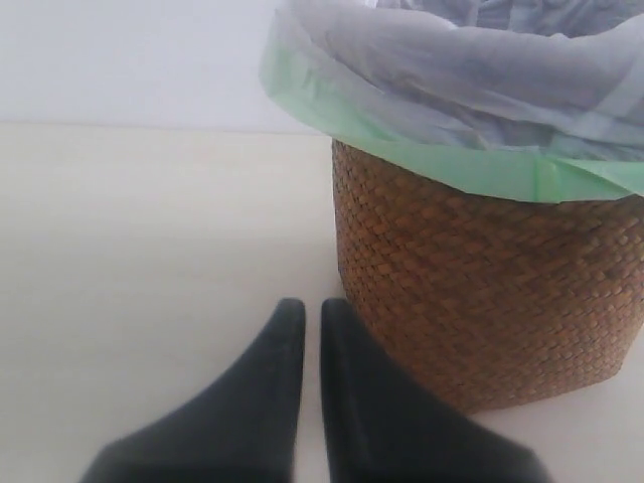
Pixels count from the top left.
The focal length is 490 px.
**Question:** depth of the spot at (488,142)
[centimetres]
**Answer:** 19.3 cm

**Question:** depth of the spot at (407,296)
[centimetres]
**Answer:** 28.1 cm

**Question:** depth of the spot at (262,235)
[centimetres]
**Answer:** 46.6 cm

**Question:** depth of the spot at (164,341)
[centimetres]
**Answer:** 35.4 cm

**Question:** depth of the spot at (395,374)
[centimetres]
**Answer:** 8.2 cm

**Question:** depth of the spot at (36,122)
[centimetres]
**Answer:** 65.1 cm

